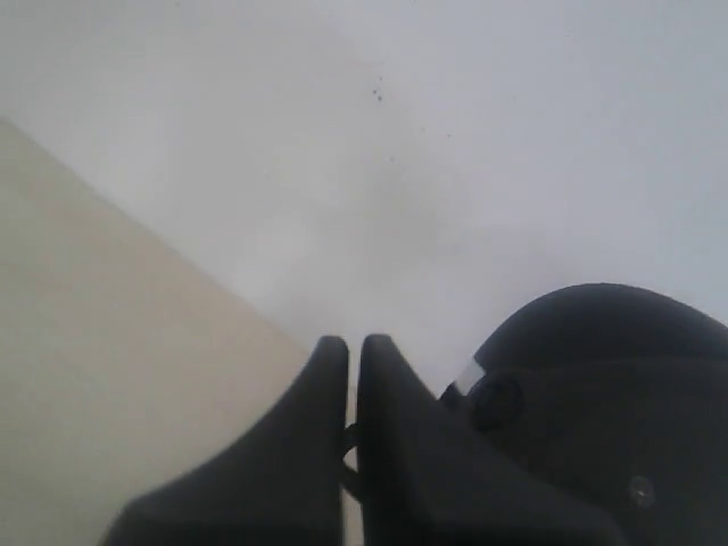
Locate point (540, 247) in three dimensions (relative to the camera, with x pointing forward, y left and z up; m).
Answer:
(0.642, -0.205, 0.000)

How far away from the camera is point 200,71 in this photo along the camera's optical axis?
0.609 metres

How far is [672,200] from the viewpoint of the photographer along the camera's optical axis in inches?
23.70

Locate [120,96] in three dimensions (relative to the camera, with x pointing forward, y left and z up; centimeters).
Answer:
(63.1, 27.0, 17.0)

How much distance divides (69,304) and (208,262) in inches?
8.85

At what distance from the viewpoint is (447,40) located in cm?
54.0

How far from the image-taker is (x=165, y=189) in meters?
0.686

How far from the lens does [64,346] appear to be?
1.596 feet

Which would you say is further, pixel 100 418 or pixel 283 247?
pixel 283 247

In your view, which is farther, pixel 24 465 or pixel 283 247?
pixel 283 247

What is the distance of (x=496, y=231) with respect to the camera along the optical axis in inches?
25.05

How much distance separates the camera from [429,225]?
641mm

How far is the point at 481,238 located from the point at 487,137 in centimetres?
12.0

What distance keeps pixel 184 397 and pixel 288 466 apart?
0.529 meters

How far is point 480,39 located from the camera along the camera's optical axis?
53.7 cm

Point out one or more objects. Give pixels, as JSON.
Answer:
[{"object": "helmet shell", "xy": [614, 397]}]

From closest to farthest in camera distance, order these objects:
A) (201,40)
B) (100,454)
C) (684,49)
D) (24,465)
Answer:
(24,465), (100,454), (684,49), (201,40)

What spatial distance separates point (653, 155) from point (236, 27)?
0.446 metres
